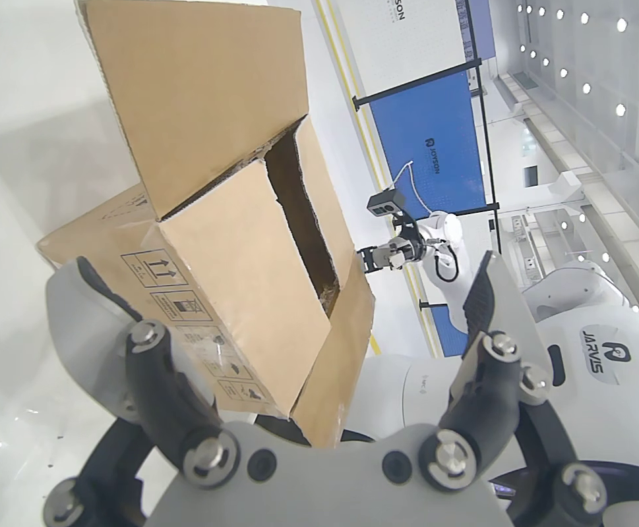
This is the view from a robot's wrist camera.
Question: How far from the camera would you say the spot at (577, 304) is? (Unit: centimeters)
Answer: 54.8cm from the camera.

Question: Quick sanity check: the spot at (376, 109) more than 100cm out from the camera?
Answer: yes

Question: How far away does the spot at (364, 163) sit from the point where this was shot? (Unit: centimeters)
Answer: Depth: 316.6cm.

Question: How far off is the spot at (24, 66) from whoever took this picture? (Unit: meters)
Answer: It's 0.267m away.

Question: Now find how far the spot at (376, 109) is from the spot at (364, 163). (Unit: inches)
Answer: Just about 20.9in.

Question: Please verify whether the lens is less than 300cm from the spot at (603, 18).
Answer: no

